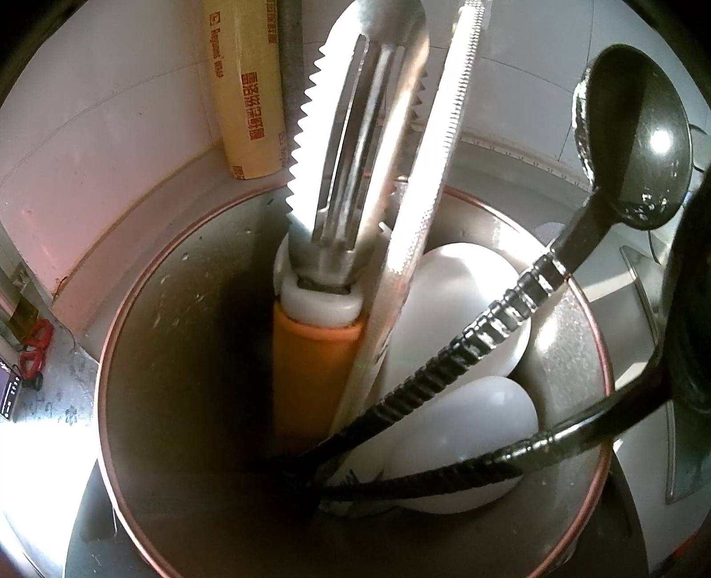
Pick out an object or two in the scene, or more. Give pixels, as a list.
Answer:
- round metal holder (147, 355)
- white serrated knife (414, 249)
- orange-handled peeler (311, 369)

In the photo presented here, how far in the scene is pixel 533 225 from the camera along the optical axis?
35.5 centimetres

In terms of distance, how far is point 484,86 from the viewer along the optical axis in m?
0.265
